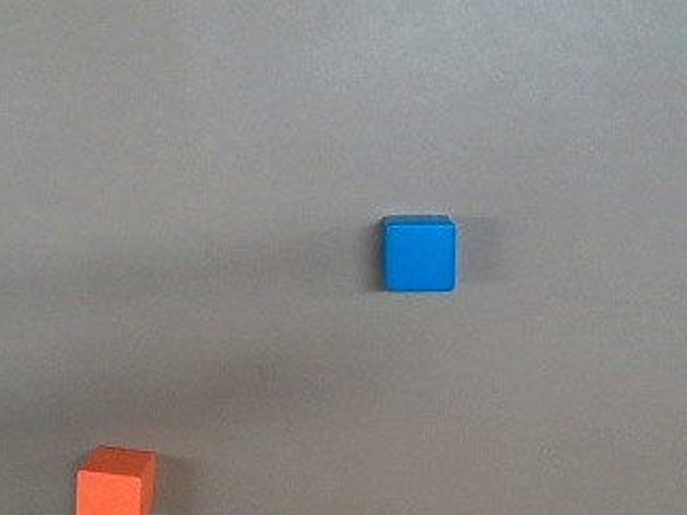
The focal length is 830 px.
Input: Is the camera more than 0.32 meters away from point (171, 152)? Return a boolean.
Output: True
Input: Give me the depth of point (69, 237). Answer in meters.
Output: Measured from the camera, point (69, 237) is 0.636 meters away.
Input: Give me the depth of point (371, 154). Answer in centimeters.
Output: Measured from the camera, point (371, 154) is 62.2 centimeters away.
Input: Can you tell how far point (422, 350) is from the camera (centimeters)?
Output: The depth of point (422, 350) is 64.6 centimeters.
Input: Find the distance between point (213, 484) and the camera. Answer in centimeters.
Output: Point (213, 484) lies at roughly 66.8 centimeters from the camera.
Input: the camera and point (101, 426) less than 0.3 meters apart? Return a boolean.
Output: False
